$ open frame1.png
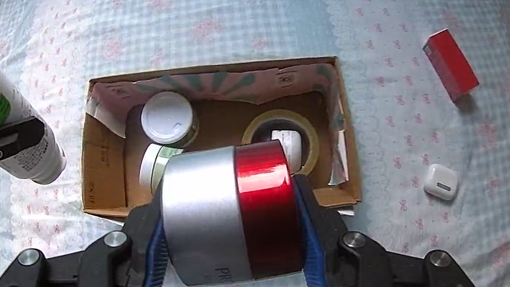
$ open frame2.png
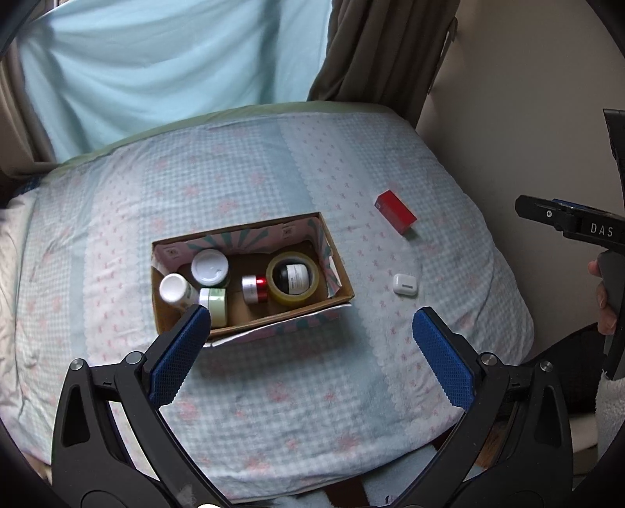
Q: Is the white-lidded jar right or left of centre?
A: Left
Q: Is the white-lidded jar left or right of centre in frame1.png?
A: Left
